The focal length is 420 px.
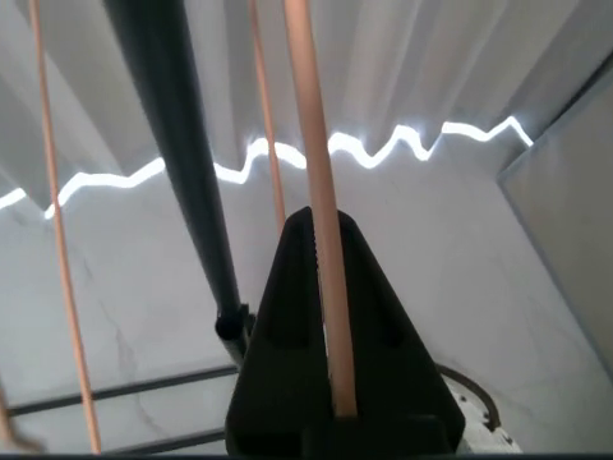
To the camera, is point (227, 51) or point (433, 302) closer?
point (227, 51)

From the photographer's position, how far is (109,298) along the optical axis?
108.6 cm

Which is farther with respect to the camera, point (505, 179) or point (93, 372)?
point (505, 179)

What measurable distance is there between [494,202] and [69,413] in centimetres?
134.3

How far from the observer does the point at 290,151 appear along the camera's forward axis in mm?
1301

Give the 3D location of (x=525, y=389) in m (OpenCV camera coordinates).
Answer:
(0.568, 0.414, 1.099)

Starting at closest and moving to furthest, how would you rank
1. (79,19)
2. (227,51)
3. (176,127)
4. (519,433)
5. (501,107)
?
(176,127)
(79,19)
(227,51)
(519,433)
(501,107)

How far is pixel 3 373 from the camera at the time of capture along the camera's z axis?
3.208 feet

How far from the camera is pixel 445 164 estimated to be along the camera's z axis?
1374 mm

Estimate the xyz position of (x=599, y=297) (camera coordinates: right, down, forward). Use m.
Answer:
(0.773, 0.177, 1.126)

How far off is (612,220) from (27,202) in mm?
1607

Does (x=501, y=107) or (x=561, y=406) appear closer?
(x=561, y=406)

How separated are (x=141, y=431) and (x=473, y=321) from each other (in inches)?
35.73

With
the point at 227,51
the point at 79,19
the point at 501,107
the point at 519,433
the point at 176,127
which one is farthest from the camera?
the point at 501,107

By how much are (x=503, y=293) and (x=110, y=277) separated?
1.109 m

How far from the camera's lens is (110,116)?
994mm

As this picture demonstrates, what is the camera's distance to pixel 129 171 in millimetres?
1199

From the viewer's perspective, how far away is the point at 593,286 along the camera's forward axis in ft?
3.744

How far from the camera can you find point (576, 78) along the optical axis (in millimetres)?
1151

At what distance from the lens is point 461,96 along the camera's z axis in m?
1.214

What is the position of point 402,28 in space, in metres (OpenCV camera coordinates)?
(0.212, -0.447, 0.925)

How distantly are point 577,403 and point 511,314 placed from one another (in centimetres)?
26.2

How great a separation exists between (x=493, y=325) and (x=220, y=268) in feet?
3.584
